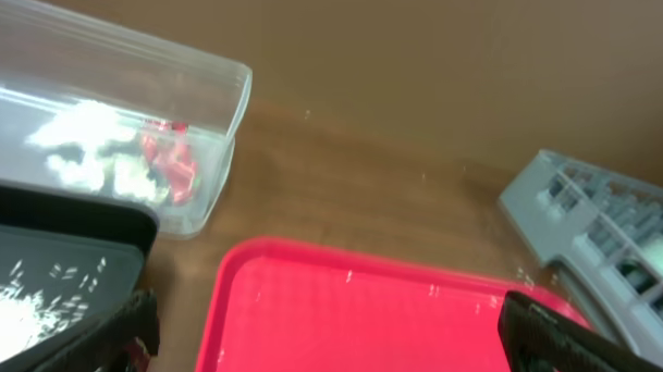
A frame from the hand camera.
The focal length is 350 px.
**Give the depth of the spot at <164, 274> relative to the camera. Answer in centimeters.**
28.8

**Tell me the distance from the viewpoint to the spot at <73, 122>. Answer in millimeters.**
317

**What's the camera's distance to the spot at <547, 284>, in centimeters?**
45.7

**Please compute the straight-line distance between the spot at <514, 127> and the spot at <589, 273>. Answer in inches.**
12.1

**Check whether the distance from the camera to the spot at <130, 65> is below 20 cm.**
No

